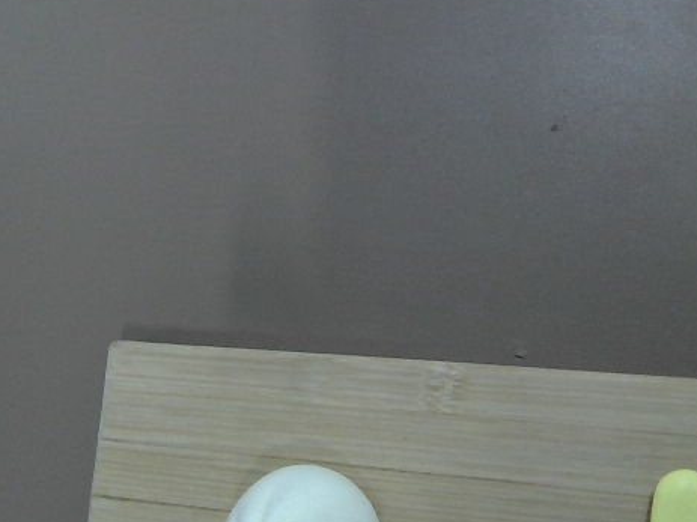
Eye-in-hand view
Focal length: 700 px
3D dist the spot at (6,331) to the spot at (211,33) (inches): 6.7
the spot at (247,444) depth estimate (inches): 11.1
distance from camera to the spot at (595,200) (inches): 11.0
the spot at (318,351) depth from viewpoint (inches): 11.8
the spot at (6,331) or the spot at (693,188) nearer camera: spot at (693,188)
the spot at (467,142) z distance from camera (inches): 11.7
